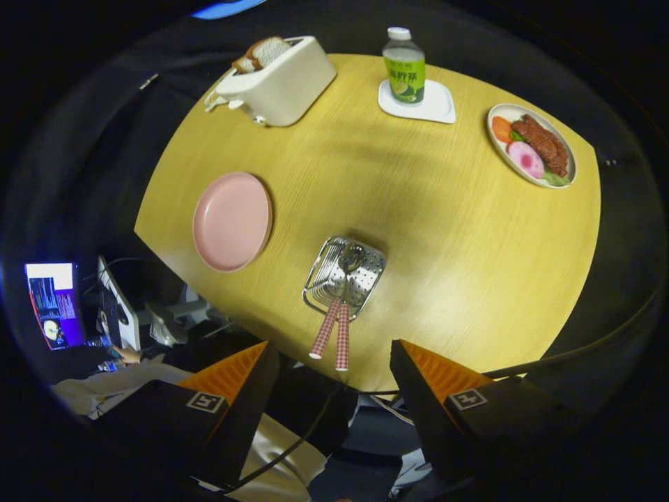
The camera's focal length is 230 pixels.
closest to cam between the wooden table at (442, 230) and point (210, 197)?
the wooden table at (442, 230)
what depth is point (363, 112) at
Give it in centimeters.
35 cm
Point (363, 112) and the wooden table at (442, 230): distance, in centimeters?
28 cm
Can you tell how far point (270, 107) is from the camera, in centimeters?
30 cm
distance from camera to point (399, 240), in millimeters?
328 mm
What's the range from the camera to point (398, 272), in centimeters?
33 cm
